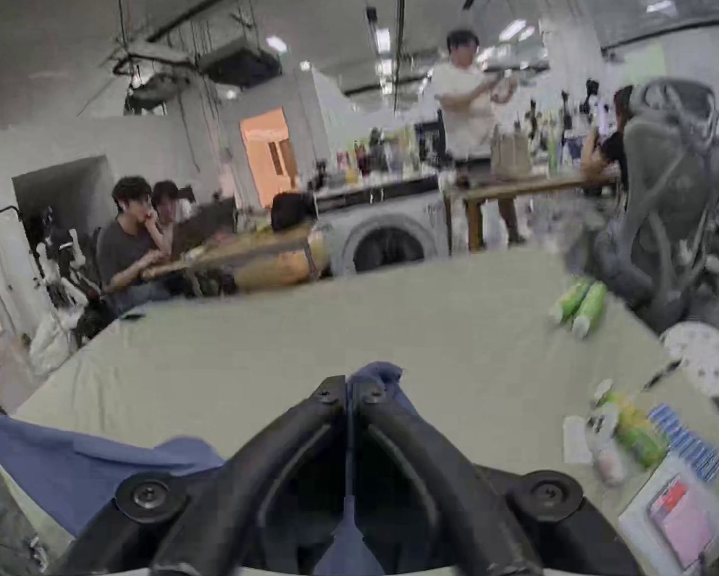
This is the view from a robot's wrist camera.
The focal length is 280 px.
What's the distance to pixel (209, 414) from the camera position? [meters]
0.547 meters.
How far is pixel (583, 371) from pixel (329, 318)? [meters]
0.668 meters.
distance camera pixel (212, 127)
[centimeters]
492.6 centimeters.
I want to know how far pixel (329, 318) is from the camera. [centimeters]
84.3 centimeters.
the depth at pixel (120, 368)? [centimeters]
72.6 centimeters.
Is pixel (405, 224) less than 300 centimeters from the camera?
Yep.
